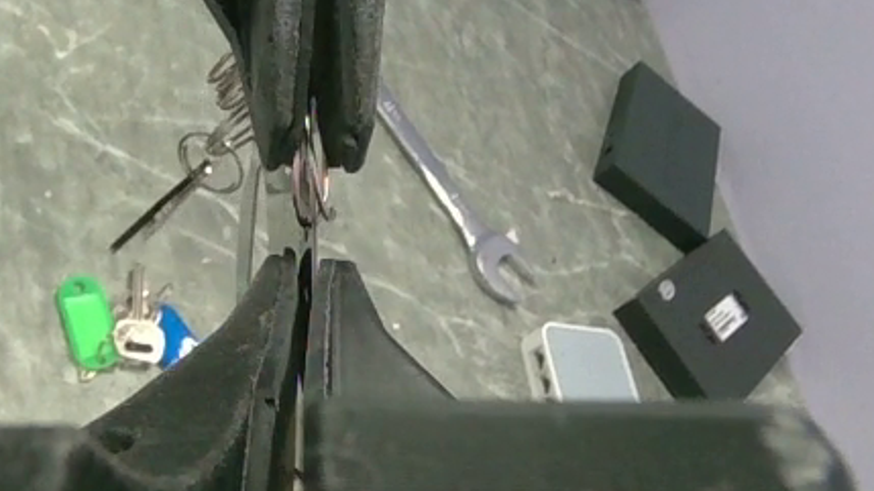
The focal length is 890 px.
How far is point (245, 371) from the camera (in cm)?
9.4
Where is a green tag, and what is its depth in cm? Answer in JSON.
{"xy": [84, 308], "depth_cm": 42.3}
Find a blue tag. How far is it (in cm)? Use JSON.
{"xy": [170, 312], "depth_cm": 44.6}
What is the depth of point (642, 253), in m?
0.683
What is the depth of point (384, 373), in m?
0.093
